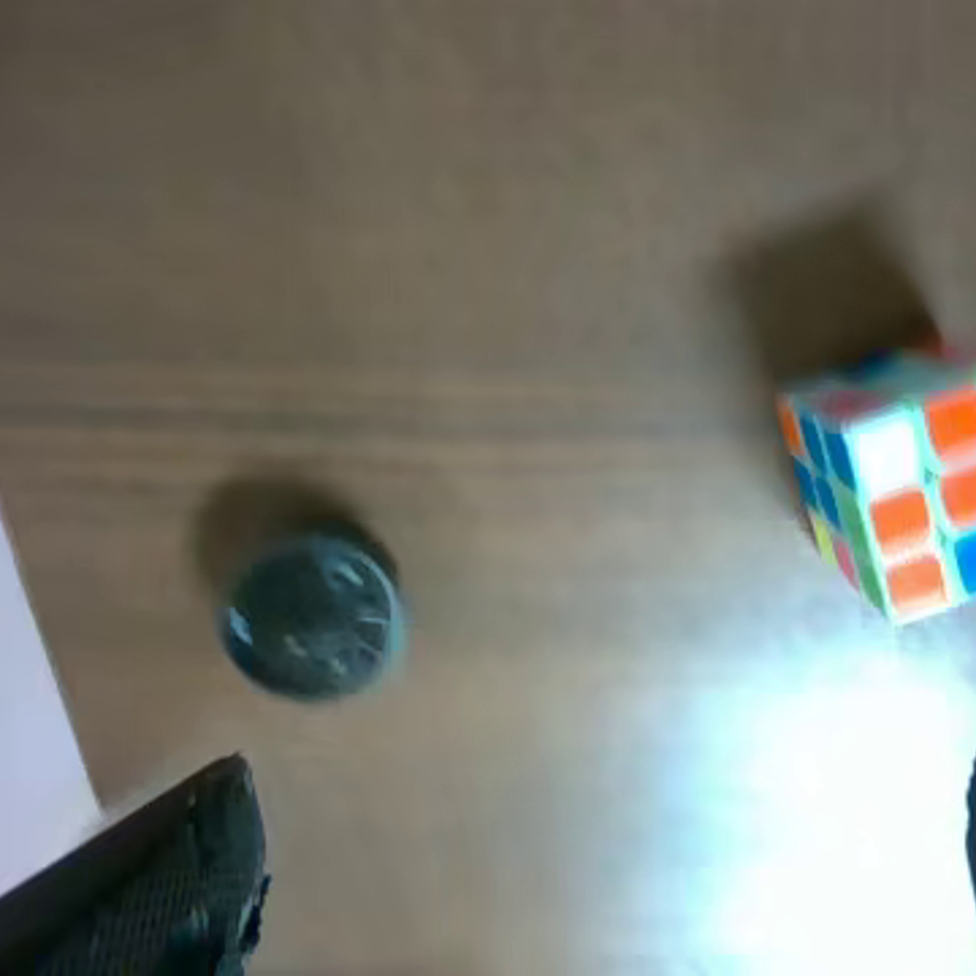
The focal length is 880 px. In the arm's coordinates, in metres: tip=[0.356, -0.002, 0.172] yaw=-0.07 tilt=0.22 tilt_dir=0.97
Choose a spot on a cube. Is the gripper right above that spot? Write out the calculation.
Cube: pixel (928, 445)
Spot straight below the gripper: (529, 458)
Offset right in the picture ≈ 0.099 m
Offset up in the picture ≈ 0.014 m
Picture right, in the arm's axes = (cos(yaw), sin(yaw)) = (cos(-0.07), sin(-0.07)) = (0.998, -0.070)
Picture up, in the arm's axes = (-sin(yaw), cos(yaw)) = (0.070, 0.998)
Move = offset right × picture right + offset up × picture up = 0.099 × (0.998, -0.070) + 0.014 × (0.070, 0.998) = (0.100, 0.007) m
Goal = tip + move = (0.356, -0.002) + (0.100, 0.007) = (0.456, 0.005) m
Length of the move = √(0.100² + 0.007²) = 0.100 m
Lined up (within 0.02 m)? 0.100 ≥ 0.02, so no
